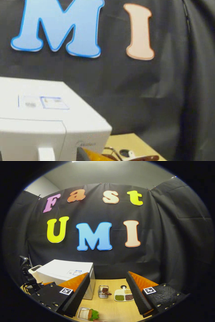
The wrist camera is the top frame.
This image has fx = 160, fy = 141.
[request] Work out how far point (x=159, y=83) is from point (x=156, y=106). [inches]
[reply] 5.0 in
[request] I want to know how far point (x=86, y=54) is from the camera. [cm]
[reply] 63.5 cm
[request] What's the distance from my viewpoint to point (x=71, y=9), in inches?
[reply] 22.6 in
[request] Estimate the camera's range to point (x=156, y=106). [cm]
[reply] 83.2 cm
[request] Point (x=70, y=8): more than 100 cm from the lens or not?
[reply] no
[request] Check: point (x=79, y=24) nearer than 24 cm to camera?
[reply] no
